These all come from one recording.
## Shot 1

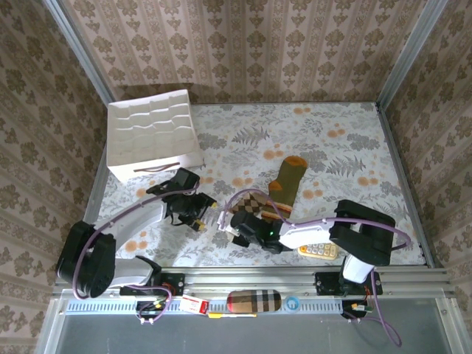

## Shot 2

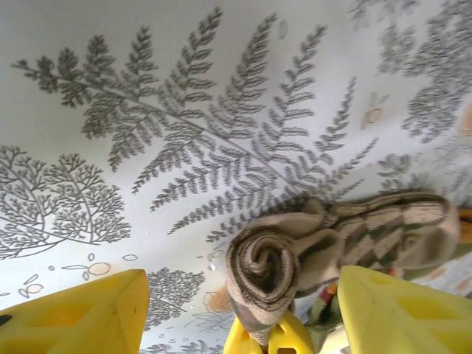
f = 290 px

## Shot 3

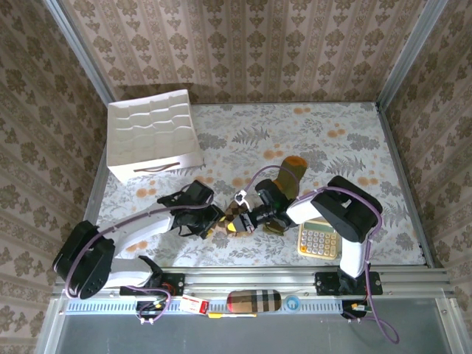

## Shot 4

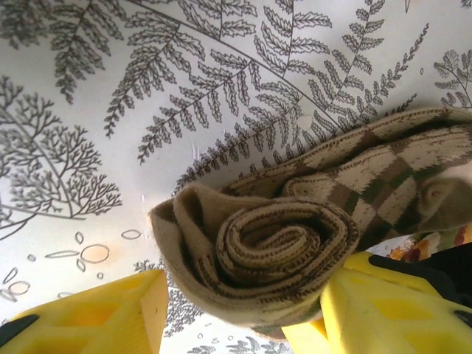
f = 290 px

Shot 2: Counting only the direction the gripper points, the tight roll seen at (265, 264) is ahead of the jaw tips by 1.5in.
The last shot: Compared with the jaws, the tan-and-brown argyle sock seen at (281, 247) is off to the right.
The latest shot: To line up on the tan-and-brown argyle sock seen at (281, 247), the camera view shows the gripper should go up.
